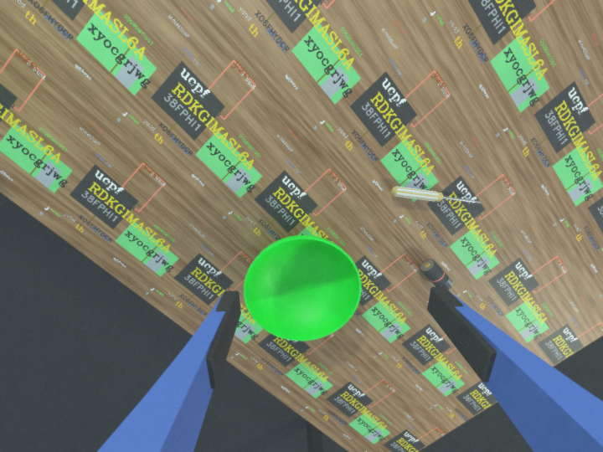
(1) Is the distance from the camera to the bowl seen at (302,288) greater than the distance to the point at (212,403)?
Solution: no
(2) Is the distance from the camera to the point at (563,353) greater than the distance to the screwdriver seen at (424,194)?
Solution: yes
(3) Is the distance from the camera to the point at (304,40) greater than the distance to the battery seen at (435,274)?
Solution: no
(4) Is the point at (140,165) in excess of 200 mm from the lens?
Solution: yes
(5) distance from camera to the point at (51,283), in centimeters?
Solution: It's roughly 116 cm from the lens.
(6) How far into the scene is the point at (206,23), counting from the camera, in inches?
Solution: Estimated at 12 in.
